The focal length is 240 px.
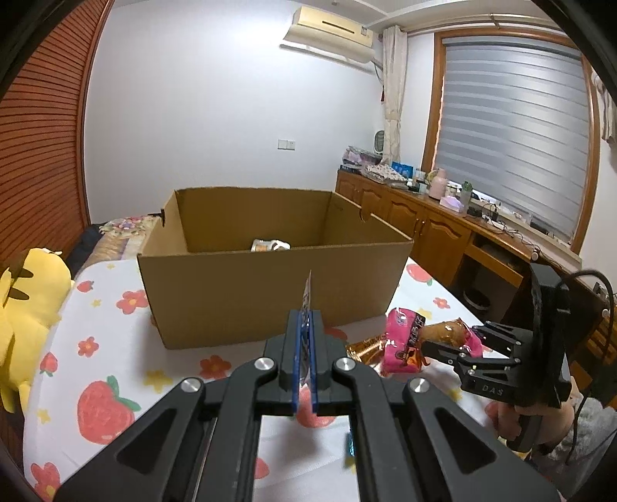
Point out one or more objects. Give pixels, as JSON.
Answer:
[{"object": "packet", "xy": [270, 245]}]

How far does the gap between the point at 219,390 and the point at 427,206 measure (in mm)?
1619

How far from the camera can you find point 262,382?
0.069 meters

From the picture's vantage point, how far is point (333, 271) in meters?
0.246

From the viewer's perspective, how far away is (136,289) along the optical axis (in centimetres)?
29.3

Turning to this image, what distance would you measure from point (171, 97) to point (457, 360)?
7.300 ft

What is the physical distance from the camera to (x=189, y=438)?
44mm

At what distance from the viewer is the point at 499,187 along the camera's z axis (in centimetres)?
123.8

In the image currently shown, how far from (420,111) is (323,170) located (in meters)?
1.148

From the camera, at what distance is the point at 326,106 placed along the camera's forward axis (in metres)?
1.951

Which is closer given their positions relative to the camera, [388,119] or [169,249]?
[169,249]

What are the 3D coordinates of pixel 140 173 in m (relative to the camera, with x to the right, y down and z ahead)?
(-1.428, -0.712, 1.576)

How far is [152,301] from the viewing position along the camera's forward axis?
18.5 cm

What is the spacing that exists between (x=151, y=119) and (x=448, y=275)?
251.0 centimetres

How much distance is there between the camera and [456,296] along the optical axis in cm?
139.6

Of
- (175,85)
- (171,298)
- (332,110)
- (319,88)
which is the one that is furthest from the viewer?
(332,110)

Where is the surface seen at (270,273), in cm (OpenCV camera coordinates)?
(-3.3, 1.6, 21.7)

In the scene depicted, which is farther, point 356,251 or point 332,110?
point 332,110
